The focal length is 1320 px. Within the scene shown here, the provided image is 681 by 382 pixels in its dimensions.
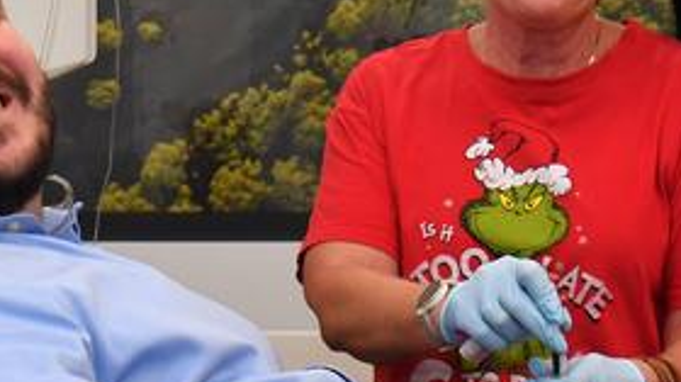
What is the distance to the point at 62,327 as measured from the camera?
1.12 m

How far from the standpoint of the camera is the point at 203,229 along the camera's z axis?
9.94ft

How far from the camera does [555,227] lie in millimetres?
1639

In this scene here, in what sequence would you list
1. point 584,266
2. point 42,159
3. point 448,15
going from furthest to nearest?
point 448,15
point 584,266
point 42,159

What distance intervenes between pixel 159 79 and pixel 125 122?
0.43ft

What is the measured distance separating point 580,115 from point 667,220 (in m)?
0.17

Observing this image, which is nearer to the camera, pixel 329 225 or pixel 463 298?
pixel 463 298

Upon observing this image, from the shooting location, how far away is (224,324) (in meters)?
1.30

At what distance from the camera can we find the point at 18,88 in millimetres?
1400

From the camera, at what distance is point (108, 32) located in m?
3.04

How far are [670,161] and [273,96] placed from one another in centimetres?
148

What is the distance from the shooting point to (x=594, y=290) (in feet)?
5.39

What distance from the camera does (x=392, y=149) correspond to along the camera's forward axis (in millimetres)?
1728

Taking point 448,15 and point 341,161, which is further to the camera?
point 448,15

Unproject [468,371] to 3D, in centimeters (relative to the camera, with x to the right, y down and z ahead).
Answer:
(16, 23, 168)

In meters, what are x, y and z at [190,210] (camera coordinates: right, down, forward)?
(-0.34, 0.04, 3.04)

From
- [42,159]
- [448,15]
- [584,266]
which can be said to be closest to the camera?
[42,159]

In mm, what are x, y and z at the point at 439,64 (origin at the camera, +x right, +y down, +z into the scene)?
(134, -172, 1781)

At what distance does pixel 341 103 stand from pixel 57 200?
1.38 m

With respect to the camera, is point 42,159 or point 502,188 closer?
point 42,159

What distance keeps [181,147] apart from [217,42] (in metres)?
0.25

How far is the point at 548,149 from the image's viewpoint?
1.68 metres

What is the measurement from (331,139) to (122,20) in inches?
55.0
